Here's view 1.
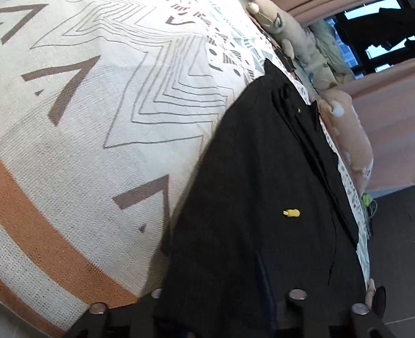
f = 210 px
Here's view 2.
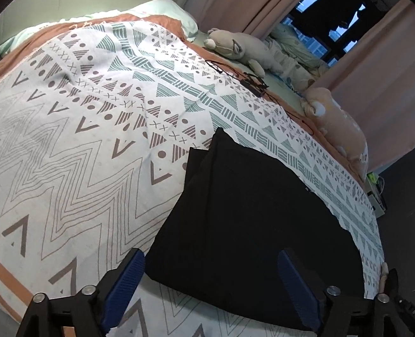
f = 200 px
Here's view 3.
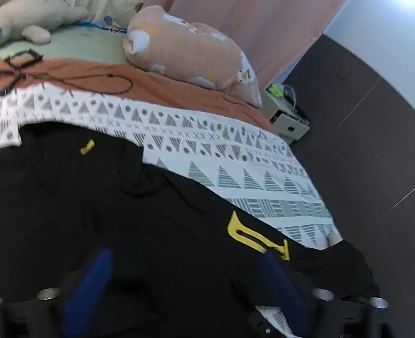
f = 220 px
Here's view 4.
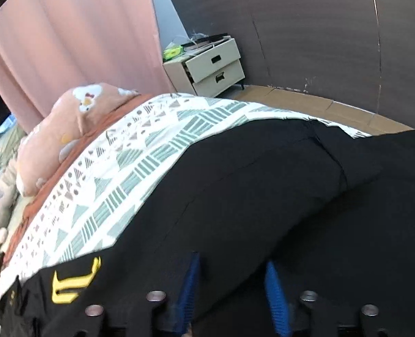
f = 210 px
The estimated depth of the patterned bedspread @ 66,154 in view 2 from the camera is 21.7 centimeters.
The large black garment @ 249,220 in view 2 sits 29.6 centimeters from the camera.
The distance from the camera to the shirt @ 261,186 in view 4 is 12.3 centimeters.
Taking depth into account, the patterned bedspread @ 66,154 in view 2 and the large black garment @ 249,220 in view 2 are 29.3 centimeters apart.
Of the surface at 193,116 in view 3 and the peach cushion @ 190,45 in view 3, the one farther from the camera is the peach cushion @ 190,45 in view 3.
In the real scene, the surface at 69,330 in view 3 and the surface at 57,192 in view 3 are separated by 27.8 centimeters, point to point.
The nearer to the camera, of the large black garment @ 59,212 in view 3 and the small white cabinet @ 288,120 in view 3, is the large black garment.
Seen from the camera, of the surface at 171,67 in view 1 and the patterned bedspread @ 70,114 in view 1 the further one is the surface at 171,67 in view 1.
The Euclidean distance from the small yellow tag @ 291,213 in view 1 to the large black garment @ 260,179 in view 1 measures 6.0 centimeters.
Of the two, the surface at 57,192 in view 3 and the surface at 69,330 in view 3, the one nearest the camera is the surface at 69,330 in view 3.
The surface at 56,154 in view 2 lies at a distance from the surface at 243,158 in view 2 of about 33.2 centimeters.
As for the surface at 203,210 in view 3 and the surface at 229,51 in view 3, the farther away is the surface at 229,51 in view 3.
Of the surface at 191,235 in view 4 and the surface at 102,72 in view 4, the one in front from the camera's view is the surface at 191,235 in view 4.
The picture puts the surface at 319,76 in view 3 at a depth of 150.4 centimeters.
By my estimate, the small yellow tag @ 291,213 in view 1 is 20.5 centimeters from the camera.
